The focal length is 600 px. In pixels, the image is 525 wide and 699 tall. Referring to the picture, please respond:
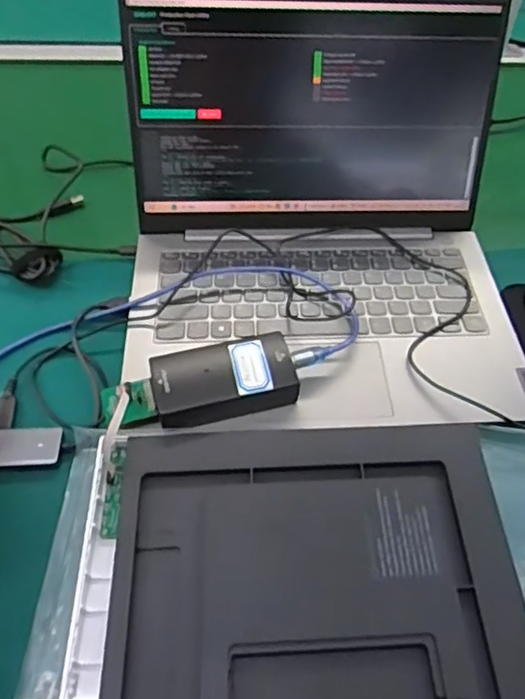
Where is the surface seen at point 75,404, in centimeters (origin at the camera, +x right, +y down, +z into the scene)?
(-14.2, 4.2, 46.3)

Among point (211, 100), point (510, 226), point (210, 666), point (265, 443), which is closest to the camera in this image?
point (210, 666)

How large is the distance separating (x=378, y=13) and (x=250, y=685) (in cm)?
50.1

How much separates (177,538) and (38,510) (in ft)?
0.342

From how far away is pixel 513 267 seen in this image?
0.565 metres

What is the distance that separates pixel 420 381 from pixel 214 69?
0.314 m

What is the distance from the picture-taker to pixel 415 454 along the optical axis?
42.2 cm

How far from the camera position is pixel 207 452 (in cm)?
41.8

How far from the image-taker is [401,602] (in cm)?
36.3

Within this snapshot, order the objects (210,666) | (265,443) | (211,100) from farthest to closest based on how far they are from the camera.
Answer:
1. (211,100)
2. (265,443)
3. (210,666)

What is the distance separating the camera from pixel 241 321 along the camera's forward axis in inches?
19.89

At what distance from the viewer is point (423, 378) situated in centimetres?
47.4

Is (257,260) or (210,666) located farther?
(257,260)

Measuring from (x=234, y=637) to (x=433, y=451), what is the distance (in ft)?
0.594

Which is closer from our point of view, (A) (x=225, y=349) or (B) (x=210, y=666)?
(B) (x=210, y=666)

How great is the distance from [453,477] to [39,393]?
314 millimetres

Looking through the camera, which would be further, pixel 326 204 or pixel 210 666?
pixel 326 204

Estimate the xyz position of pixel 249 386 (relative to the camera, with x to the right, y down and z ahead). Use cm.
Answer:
(-0.9, 2.6, 43.1)

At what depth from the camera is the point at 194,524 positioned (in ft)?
1.298

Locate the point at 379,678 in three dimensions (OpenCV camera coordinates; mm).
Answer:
(67, 188, 345)

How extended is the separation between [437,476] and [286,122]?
328 millimetres

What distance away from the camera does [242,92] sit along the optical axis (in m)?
0.516

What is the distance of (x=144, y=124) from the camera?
526 millimetres
